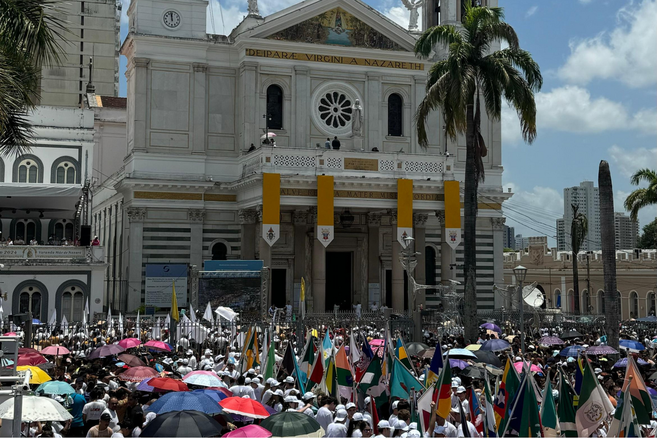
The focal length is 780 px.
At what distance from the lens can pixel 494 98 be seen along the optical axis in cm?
2995

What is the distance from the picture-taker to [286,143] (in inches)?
1777

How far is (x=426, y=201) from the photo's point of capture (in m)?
42.0

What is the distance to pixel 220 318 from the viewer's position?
3169cm

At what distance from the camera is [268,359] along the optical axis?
16.9 metres

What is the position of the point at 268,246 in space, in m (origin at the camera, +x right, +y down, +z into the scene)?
(-3.06, 1.41, 40.03)

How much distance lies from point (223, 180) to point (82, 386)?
98.7 feet

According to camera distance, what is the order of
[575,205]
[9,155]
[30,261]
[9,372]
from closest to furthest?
[9,372] < [9,155] < [30,261] < [575,205]

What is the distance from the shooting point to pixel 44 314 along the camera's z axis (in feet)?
123

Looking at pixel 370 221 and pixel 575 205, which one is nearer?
pixel 370 221

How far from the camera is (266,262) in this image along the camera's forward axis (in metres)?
39.8

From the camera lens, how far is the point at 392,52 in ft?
152

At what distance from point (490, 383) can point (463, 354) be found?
2.22m

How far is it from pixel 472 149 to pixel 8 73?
59.4ft

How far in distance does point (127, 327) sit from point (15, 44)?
14.2m

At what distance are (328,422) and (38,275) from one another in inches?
1117

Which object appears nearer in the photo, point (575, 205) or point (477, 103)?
point (477, 103)

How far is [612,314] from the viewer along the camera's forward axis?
23.2m

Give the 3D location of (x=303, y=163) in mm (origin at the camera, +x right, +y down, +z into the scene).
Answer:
(-1283, -2835, 40406)

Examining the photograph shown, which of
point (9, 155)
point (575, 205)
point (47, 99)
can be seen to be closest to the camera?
point (9, 155)

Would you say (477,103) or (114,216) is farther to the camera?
(114,216)

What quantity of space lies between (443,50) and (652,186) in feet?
53.6

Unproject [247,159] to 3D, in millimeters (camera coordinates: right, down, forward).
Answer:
(-4441, -3245, 42844)
